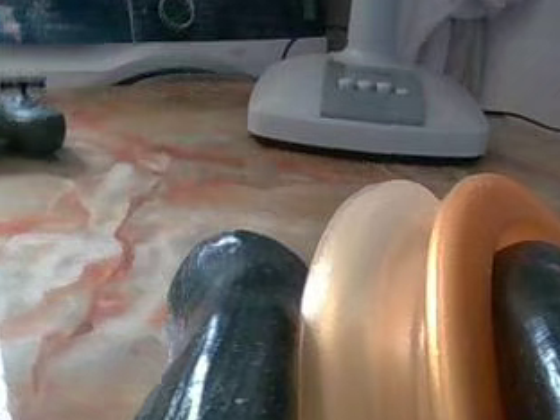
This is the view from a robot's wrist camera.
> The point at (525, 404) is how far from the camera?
Roughly 0.066 m from the viewpoint.
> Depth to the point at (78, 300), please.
0.414 m, roughly.
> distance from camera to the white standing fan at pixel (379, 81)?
That's 0.714 m.
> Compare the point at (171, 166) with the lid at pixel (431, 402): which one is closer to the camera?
That would be the lid at pixel (431, 402).
